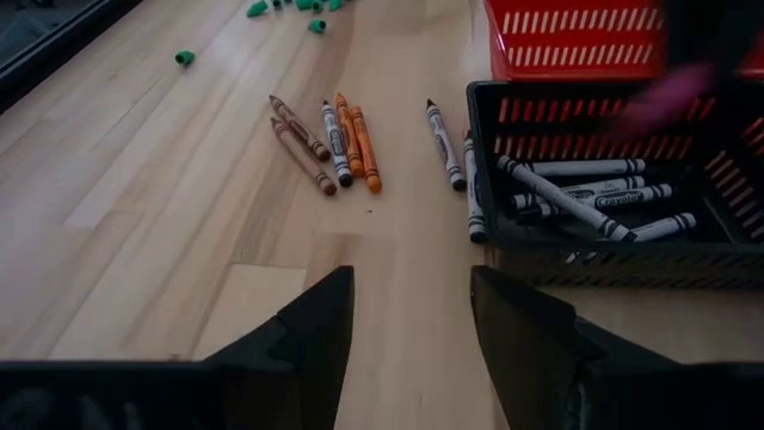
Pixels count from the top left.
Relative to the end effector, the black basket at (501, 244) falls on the right.
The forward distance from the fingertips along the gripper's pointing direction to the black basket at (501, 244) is 3.9 cm.
